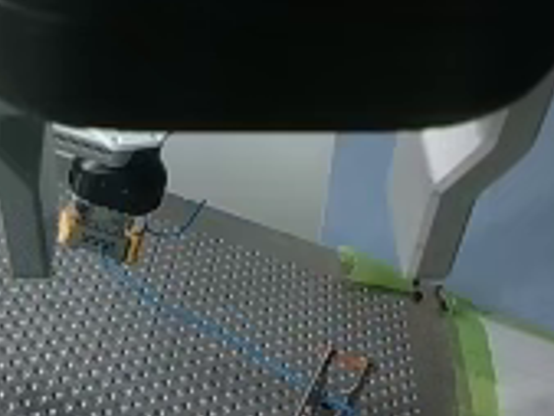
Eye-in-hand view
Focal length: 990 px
Operator: The surface at (545,342) — depth? Report lengths in inches.
Robot: approximately 43.9 inches
Operator: depth from camera for the surface at (411,299)
Report lengths in inches.
Robot: approximately 42.6 inches
Operator: i need the depth for the surface at (332,263)
Report lengths in inches.
Robot: approximately 42.8 inches
Operator: depth from camera for the surface at (454,299)
Report lengths in inches.
Robot: approximately 44.3 inches
Operator: Is the surface at (211,191) nearer the camera than the surface at (549,414) is?
Robot: no
